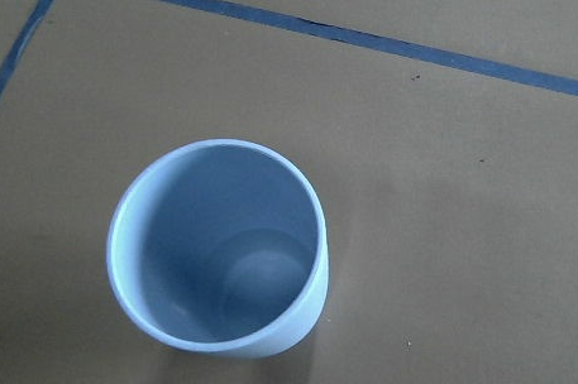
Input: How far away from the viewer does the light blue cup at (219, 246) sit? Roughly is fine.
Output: 30 centimeters
